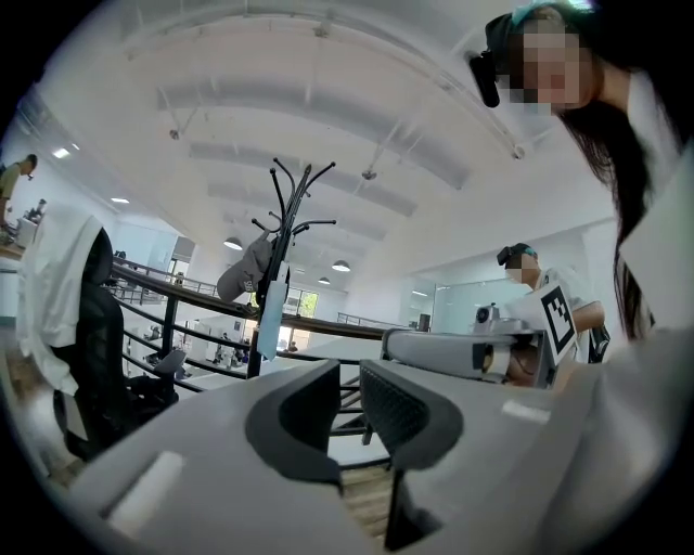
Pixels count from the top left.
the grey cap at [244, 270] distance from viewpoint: 0.5 m
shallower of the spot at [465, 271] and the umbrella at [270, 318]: The umbrella at [270, 318]
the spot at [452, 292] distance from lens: 4.5 m
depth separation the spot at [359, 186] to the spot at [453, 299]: 1.3 m
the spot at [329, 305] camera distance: 6.2 m
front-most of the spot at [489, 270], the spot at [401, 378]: The spot at [401, 378]
